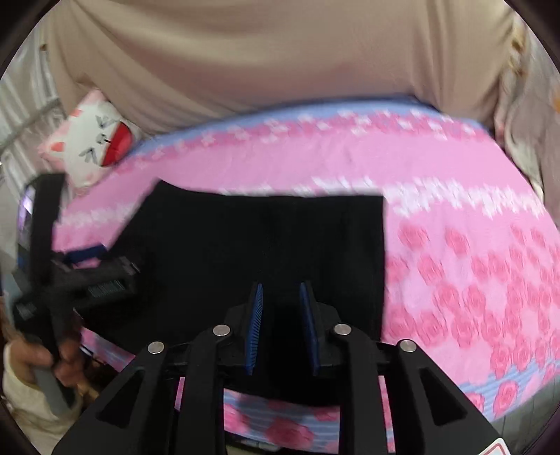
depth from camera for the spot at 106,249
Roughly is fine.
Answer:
9 inches.
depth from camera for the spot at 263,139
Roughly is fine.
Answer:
17 inches.
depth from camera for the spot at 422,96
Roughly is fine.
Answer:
15 inches.
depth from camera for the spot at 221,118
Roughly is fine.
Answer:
23 inches.
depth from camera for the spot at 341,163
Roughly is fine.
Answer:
12 inches.
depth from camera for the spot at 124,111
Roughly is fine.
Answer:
21 inches.
